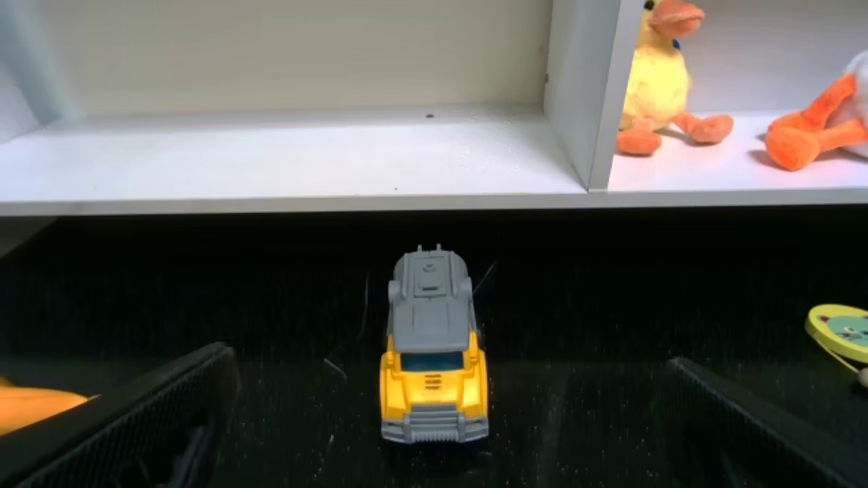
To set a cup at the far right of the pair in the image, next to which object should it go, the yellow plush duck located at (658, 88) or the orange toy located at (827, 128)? the orange toy
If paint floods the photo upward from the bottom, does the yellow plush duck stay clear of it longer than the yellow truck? yes
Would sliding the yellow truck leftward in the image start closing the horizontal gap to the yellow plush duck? no
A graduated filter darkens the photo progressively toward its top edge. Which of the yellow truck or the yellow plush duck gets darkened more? the yellow plush duck
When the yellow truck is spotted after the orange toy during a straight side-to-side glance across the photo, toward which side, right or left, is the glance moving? left
